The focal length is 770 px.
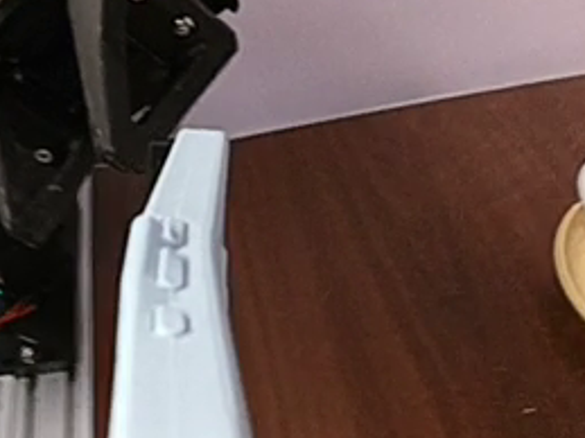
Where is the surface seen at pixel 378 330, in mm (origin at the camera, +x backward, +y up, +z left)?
(-543, -79, -62)

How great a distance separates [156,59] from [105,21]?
0.031 metres

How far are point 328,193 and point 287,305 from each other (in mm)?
134

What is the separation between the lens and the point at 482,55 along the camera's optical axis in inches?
31.67

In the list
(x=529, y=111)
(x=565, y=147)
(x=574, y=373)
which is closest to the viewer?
(x=574, y=373)

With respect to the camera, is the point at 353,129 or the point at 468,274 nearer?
the point at 468,274

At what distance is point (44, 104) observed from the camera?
0.278 meters

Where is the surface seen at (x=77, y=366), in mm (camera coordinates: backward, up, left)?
(-536, -108, 155)

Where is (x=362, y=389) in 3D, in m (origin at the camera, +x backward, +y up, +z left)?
(-0.505, -0.113, -0.048)

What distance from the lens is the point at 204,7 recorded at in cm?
26.0

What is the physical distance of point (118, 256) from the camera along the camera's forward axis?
0.629 m

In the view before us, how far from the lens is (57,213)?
257 millimetres

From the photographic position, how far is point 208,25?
25.8 centimetres

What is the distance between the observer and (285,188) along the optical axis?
26.61 inches

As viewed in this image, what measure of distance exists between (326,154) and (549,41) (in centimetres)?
31.1

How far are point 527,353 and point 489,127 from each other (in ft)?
0.889

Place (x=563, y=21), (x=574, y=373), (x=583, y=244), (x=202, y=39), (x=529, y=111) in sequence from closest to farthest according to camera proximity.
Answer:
(x=202, y=39), (x=574, y=373), (x=583, y=244), (x=529, y=111), (x=563, y=21)

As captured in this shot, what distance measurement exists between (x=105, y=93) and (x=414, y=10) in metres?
0.590

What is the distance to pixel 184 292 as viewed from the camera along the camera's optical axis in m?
0.084

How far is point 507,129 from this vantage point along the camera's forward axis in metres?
0.714

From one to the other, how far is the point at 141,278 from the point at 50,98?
0.215 metres

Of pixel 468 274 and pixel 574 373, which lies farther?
pixel 468 274

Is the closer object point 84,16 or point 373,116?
point 84,16
